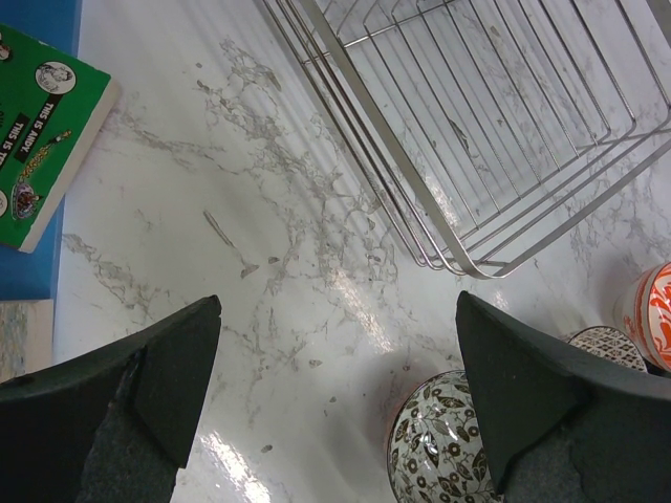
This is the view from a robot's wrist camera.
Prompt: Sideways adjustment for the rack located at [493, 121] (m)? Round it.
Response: Laterally, the rack located at [493, 121] lies away from the gripper tips by 0.16 metres to the right.

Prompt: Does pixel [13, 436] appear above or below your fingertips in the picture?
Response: Pixel [13, 436] appears below the fingertips in the picture.

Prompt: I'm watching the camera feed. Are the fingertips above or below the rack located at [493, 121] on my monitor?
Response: In the picture, the fingertips are below the rack located at [493, 121].

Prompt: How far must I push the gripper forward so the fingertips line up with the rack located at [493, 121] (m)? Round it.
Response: Depth-wise, along the approach, the rack located at [493, 121] lies in front of the fingers by 0.29 metres.

